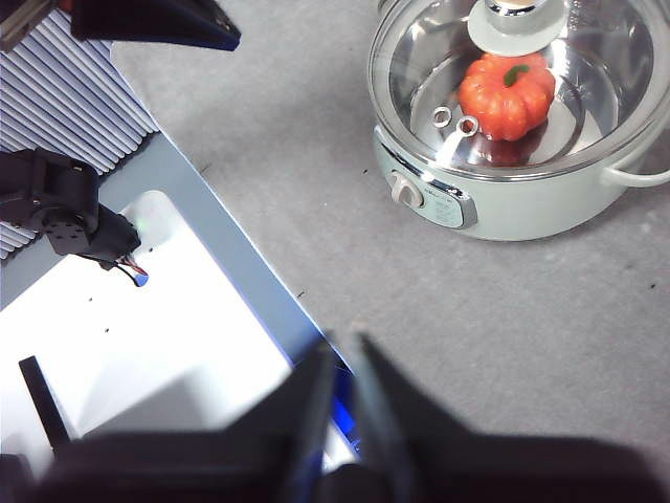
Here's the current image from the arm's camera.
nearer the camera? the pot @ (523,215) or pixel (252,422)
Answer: pixel (252,422)
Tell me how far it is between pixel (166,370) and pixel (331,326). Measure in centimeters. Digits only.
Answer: 18.8
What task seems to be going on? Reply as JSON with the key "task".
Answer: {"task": "moving an item into or out of a pot, or handling its lid"}
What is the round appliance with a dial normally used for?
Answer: Cooking food
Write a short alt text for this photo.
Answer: A robot's wrist view of a pale electric pot with a glass lid and a red-orange pumpkin inside.
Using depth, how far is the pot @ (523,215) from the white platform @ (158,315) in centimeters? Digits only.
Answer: 40.3
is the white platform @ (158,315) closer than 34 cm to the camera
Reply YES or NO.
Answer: NO
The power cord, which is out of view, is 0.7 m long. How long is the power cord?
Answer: 0.7 m
